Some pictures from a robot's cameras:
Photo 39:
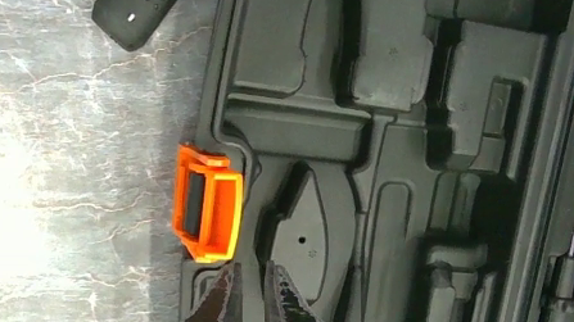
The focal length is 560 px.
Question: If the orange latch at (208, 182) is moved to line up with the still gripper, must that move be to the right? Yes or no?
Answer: yes

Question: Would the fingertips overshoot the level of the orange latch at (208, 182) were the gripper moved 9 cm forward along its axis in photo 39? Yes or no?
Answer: yes

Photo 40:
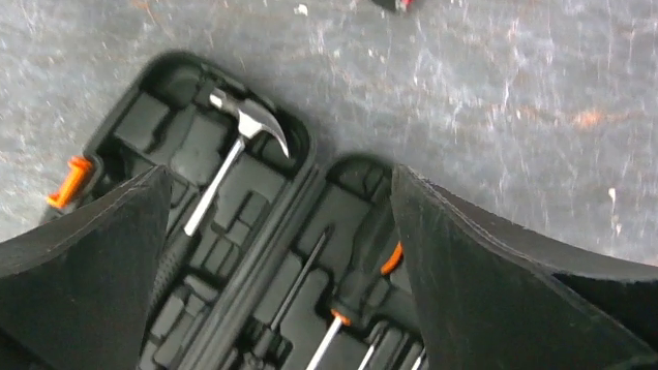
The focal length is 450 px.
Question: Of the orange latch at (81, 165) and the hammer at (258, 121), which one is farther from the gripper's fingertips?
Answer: the orange latch

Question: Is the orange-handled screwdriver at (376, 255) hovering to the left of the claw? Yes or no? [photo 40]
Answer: no

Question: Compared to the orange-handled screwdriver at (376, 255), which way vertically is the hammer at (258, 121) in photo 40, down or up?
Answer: up

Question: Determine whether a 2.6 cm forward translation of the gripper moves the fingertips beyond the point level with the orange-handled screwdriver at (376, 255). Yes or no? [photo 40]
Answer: no

